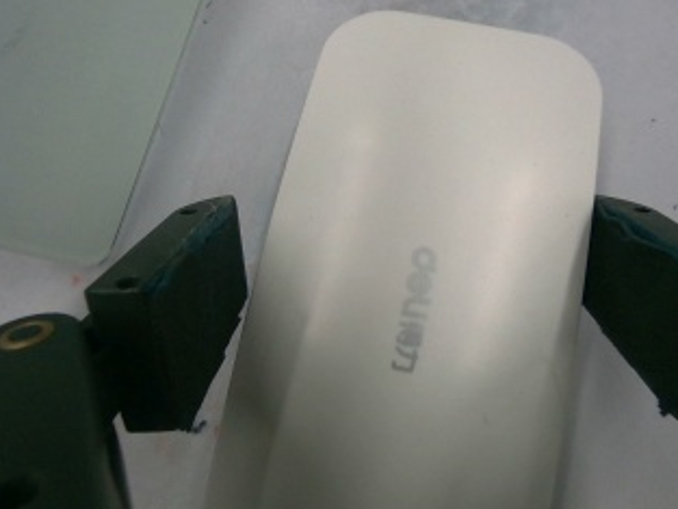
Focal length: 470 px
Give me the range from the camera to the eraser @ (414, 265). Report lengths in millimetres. 92 millimetres
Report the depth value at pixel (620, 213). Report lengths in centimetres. 8.4 centimetres
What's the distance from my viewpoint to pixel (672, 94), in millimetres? 116 millimetres
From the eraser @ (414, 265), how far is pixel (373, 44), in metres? 0.049 metres
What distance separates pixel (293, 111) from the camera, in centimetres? 12.8 centimetres
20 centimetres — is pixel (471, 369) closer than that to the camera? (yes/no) yes
